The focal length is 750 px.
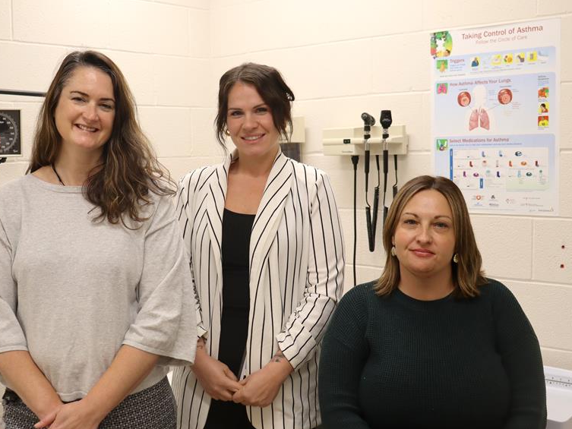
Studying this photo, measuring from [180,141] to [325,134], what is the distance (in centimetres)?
72

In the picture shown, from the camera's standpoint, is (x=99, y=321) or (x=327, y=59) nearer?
(x=99, y=321)

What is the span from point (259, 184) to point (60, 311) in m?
0.64

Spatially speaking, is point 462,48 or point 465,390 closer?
point 465,390

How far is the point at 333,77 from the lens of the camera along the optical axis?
310 centimetres

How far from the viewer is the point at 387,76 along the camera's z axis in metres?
2.92

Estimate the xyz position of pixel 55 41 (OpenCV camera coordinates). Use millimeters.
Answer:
(-896, -672, 2876)

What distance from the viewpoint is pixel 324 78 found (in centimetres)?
313

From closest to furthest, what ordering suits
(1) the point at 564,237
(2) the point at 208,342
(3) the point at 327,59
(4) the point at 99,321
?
(4) the point at 99,321
(2) the point at 208,342
(1) the point at 564,237
(3) the point at 327,59

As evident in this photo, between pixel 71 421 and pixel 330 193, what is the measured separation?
857mm

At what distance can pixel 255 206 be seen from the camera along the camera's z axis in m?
1.91

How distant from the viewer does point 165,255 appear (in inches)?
65.5

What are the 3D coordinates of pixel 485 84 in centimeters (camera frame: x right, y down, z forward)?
(70, -46, 267)

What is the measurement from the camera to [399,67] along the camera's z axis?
2888 millimetres

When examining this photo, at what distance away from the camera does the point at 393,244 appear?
1.87 m

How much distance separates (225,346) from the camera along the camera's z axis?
187 centimetres

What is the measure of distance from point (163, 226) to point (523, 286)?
1470 millimetres

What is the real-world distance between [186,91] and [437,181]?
1816 millimetres

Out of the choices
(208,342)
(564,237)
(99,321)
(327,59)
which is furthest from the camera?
(327,59)

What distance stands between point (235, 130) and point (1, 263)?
66 cm

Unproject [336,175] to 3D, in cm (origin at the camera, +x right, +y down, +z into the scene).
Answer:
(21, -16, 311)

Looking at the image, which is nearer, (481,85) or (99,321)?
(99,321)

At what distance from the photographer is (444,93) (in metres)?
2.77
